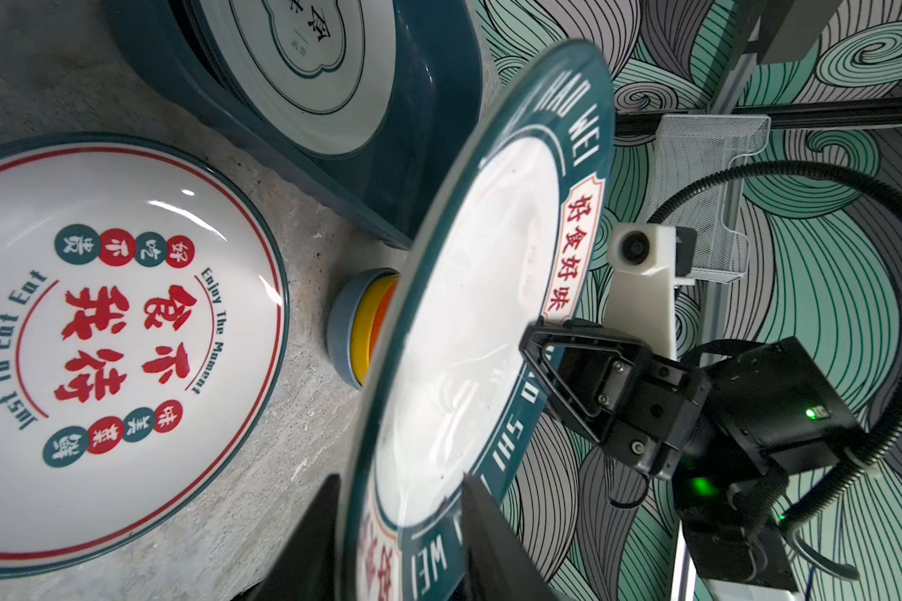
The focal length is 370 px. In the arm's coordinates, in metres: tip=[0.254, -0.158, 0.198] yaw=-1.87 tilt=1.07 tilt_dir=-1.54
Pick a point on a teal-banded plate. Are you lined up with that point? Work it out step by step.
Teal-banded plate: at (504, 247)
Spot straight below the gripper: (380, 486)
Error right in the image: about 0.073 m
Error up in the image: about 0.052 m
Image right, in the arm's axes = (cos(yaw), sin(yaw)) = (cos(-1.87), sin(-1.87)) = (-0.295, -0.956)
Image up, in the arm's axes = (-sin(yaw), cos(yaw)) = (0.956, -0.295)
Move = error right * image right + error up * image up = 0.073 * (-0.295, -0.956) + 0.052 * (0.956, -0.295) = (0.028, -0.085) m
New position = tip + move = (0.254, -0.158) + (0.028, -0.085) = (0.282, -0.243) m
Length of the move = sqrt(0.028^2 + (-0.085)^2) = 0.089 m
Lined up (within 0.02 m)? 0.089 >= 0.02, so no
